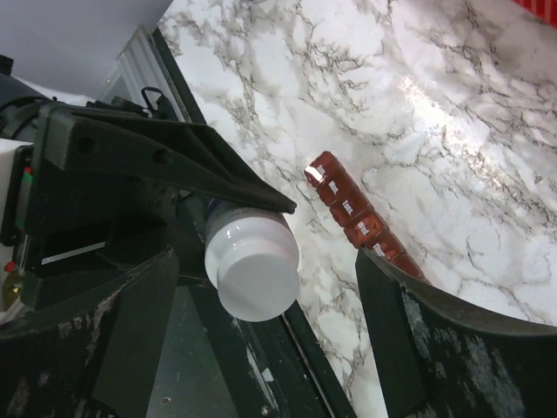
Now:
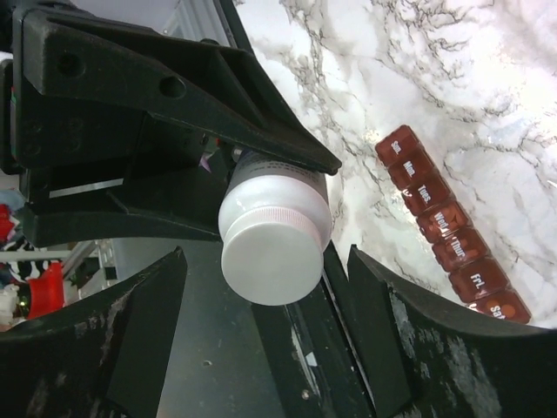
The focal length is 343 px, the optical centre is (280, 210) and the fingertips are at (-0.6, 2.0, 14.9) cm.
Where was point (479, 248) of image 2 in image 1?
[396, 248]
